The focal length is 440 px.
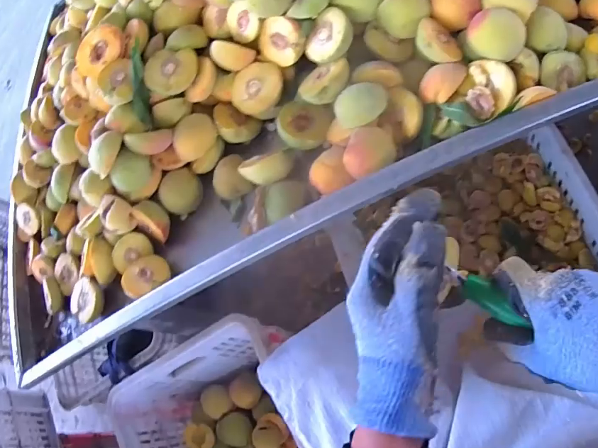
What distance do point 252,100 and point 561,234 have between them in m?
0.462

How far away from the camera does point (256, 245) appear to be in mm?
449

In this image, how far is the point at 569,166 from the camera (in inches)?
20.07

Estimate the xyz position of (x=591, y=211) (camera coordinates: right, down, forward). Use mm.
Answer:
(390, -26, 495)

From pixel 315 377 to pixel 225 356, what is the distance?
32.4 centimetres

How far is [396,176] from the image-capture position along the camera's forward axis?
0.419 metres

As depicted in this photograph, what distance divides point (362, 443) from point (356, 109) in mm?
324

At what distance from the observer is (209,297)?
0.935m

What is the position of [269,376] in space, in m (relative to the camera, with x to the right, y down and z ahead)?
(-0.038, 0.169, 0.468)

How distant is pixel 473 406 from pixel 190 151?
1.432 ft

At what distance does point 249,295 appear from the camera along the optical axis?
936 millimetres

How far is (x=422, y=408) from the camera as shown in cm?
24.5

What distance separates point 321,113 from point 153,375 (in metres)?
0.511

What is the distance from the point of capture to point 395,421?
0.240 m

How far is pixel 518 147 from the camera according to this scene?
0.617m

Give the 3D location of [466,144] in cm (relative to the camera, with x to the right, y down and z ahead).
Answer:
(15.5, -7.8, 38.6)

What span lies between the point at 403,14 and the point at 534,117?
18.6 centimetres

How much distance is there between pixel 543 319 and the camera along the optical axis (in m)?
0.221
